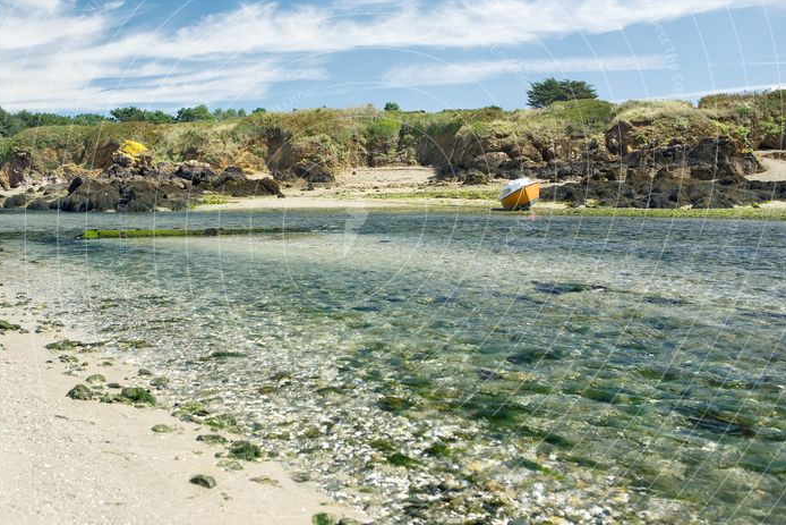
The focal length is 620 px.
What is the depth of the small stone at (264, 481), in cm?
765.2
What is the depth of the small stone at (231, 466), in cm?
804.7
